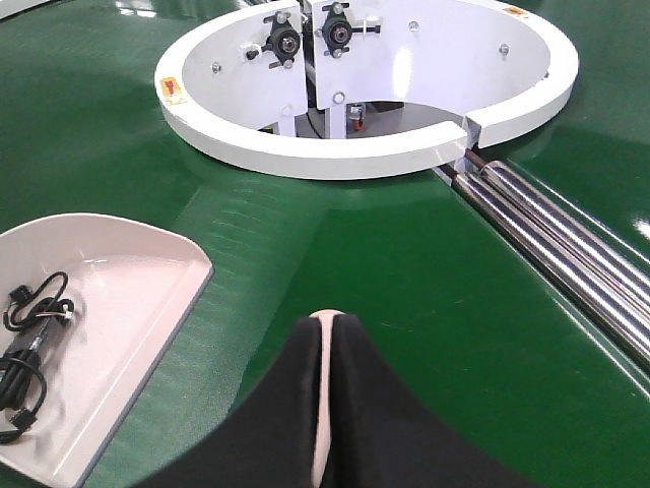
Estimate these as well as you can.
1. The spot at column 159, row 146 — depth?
27 in
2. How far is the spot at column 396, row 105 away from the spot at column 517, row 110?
21 in
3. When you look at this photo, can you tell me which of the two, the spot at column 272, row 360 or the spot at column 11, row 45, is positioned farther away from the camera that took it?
The spot at column 11, row 45
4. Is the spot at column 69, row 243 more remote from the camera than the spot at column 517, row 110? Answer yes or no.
No
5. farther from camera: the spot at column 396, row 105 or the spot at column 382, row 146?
The spot at column 396, row 105
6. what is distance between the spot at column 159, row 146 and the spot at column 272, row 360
15 in
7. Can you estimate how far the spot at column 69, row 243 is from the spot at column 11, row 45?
28 in
